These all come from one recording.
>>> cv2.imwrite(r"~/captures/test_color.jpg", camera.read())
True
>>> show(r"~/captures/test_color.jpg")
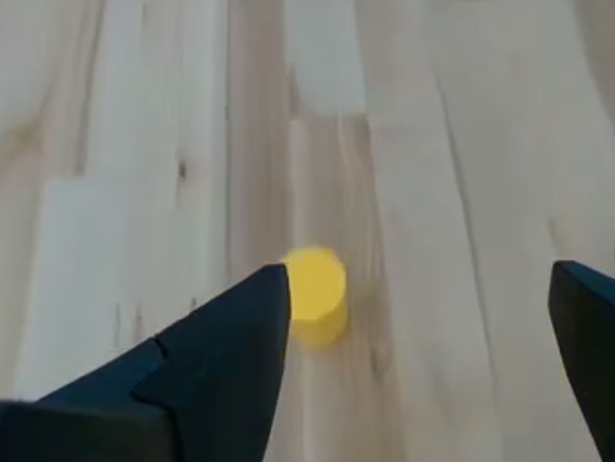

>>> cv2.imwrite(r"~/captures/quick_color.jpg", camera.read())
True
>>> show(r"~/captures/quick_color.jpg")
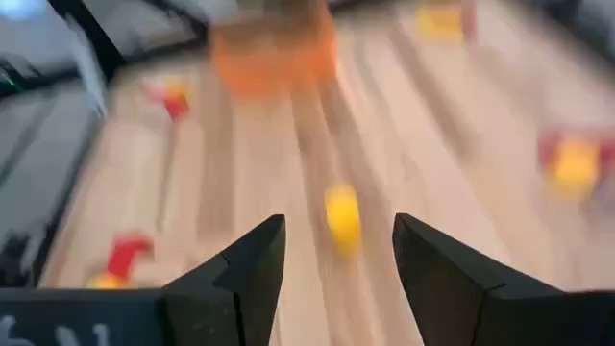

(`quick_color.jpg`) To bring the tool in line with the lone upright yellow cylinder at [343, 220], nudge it right.
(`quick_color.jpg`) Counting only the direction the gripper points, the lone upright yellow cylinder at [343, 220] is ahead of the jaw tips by 15 cm.
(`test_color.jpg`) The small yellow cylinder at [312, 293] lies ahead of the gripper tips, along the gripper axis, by 10 cm.
